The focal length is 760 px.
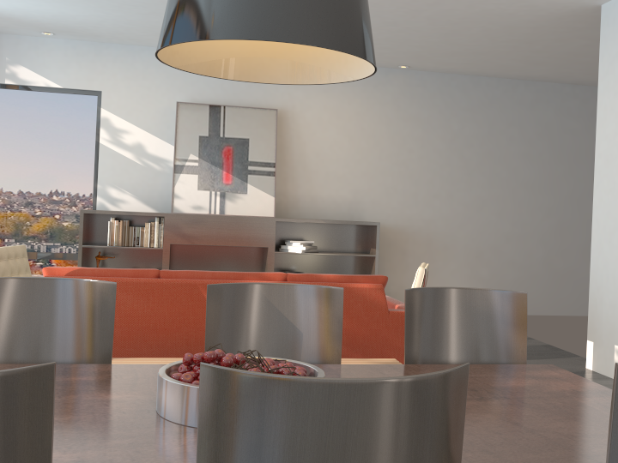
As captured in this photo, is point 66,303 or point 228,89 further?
point 228,89

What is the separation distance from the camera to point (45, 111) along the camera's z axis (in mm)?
9129

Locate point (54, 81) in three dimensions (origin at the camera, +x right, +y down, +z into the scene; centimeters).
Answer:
(-297, -175, 906)

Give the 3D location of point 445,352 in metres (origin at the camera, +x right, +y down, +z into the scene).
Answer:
(0.51, 0.45, 2.83)

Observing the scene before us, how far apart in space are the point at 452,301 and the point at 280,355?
0.68 m

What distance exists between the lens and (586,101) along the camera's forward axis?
1013cm

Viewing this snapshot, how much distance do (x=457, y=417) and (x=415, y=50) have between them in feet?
25.2

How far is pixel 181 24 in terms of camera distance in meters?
1.78

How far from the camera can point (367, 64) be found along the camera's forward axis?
2.04 meters

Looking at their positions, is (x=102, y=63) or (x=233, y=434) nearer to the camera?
(x=233, y=434)

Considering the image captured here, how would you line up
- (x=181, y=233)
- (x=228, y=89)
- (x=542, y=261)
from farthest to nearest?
1. (x=542, y=261)
2. (x=228, y=89)
3. (x=181, y=233)

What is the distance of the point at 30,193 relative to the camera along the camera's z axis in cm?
913

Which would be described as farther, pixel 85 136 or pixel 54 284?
pixel 85 136

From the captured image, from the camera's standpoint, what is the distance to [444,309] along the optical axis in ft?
9.36

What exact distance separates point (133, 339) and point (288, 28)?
3233mm

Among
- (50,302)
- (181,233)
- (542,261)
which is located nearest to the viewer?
(50,302)

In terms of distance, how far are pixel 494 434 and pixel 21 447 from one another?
1.09m

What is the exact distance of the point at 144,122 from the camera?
364 inches

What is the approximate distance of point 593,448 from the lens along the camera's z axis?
67.6 inches

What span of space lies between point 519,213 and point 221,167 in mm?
3998

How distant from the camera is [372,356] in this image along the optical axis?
4841mm

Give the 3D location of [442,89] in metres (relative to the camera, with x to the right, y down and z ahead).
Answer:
(1.74, -1.85, 9.80)

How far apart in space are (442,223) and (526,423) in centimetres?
805
